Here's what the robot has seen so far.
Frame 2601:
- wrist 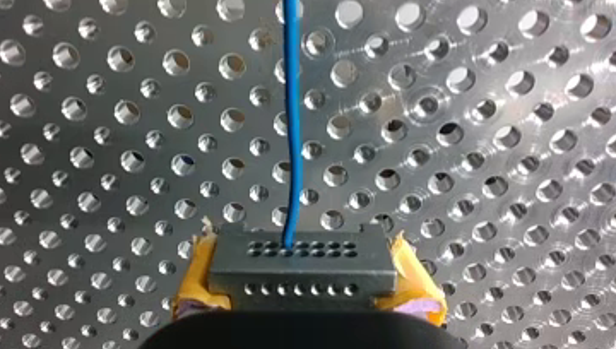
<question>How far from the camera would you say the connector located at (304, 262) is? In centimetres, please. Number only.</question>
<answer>11.0</answer>
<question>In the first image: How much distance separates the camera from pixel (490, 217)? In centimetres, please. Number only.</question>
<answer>20.5</answer>
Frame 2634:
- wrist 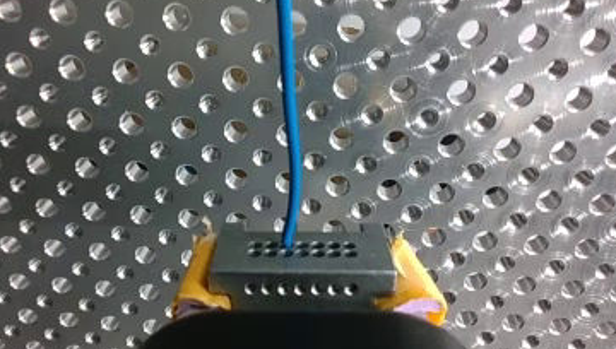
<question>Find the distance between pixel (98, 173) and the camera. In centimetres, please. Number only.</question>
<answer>20.6</answer>
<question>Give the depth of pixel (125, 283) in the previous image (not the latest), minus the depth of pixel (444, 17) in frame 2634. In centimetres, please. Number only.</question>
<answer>5.5</answer>
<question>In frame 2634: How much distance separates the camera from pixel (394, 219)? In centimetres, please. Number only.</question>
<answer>20.8</answer>
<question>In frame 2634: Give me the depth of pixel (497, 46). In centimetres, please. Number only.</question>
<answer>17.7</answer>
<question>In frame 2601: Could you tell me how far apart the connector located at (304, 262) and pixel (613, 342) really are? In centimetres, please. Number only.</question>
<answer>18.9</answer>
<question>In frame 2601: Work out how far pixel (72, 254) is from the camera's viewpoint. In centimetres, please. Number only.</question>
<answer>22.4</answer>
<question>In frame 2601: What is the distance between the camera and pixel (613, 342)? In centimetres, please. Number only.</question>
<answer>23.0</answer>
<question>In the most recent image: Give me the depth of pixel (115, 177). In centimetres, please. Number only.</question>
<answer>20.6</answer>
